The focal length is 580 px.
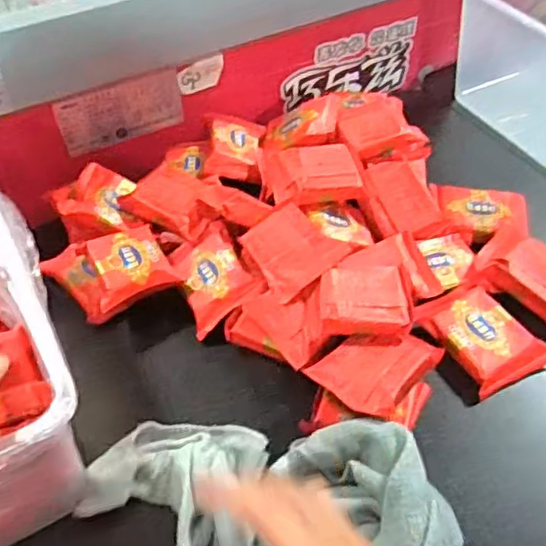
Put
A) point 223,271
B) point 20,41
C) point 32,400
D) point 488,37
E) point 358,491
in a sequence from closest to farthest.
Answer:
point 32,400
point 358,491
point 223,271
point 20,41
point 488,37

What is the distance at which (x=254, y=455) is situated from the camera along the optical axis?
1.324 ft

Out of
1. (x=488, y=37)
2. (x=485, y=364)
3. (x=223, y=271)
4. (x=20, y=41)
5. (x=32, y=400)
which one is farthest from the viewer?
(x=488, y=37)

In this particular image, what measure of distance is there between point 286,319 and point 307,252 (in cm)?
5.6

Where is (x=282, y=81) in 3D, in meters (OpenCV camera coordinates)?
(0.010, -0.214, 0.654)

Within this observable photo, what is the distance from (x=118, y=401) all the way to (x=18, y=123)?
0.269m

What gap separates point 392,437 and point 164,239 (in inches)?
10.94

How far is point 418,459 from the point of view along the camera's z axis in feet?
1.193

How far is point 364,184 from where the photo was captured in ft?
1.761

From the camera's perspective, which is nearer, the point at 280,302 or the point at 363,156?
the point at 280,302

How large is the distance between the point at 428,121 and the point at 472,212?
12.24 inches

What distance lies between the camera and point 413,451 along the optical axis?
366 mm

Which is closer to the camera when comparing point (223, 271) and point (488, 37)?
point (223, 271)

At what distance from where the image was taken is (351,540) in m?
0.280

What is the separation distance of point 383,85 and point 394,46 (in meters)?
0.051

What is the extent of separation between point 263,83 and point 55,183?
0.249 metres

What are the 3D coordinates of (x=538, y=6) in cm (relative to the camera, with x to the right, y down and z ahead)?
(35.9, -36.0, 79.1)

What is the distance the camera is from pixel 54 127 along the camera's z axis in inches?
21.89

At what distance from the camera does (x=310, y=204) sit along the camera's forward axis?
1.707ft

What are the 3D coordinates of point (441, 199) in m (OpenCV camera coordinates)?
(0.164, -0.072, 0.568)

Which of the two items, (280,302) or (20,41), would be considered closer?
(280,302)

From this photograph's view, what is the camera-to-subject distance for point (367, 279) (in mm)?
456

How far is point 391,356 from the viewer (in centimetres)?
42.0
